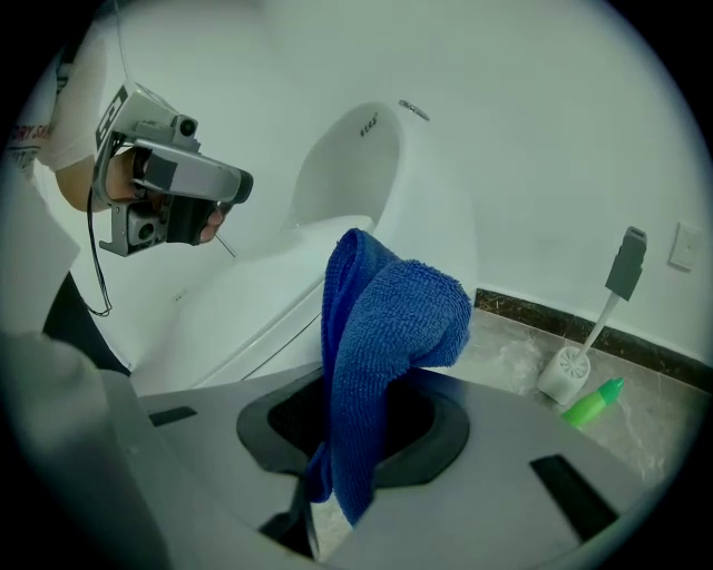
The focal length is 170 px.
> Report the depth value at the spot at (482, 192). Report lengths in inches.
13.6 in.
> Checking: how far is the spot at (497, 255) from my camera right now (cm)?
40.0 cm.
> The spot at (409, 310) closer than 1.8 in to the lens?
No.
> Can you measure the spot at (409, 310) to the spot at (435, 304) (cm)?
1.2 cm.
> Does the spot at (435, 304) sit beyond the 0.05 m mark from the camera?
Yes.
